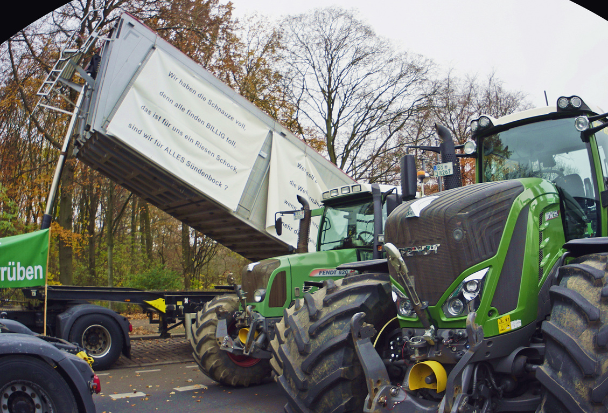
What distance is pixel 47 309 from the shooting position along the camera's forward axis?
393 inches

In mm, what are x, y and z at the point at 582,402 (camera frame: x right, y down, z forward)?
(1568, 1101, 3044)

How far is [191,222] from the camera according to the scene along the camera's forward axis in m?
10.5

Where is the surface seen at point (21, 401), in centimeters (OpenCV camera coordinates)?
(-226, 157, 448)

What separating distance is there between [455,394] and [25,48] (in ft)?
36.3

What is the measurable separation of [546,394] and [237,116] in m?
7.15

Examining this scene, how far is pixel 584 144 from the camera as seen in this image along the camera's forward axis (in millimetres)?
4908

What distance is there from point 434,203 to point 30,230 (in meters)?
12.2

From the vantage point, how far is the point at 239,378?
25.9 ft

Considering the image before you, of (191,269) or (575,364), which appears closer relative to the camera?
(575,364)

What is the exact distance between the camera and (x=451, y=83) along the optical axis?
10312 millimetres

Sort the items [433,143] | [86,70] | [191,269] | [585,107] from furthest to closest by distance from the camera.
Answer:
[191,269] → [433,143] → [86,70] → [585,107]

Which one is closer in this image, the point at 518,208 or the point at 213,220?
the point at 518,208

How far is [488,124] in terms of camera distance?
536 cm

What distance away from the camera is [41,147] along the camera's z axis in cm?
1481

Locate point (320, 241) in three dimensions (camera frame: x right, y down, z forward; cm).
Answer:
(25, 52, 840)

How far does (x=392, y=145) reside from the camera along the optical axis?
17382 millimetres

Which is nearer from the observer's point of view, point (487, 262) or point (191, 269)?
point (487, 262)

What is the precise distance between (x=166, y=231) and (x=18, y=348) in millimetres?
18201

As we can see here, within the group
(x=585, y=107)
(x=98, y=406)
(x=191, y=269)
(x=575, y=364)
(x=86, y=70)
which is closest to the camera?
(x=575, y=364)

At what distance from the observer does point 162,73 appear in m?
8.56

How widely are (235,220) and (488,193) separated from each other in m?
6.16

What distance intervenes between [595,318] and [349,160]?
52.1 feet
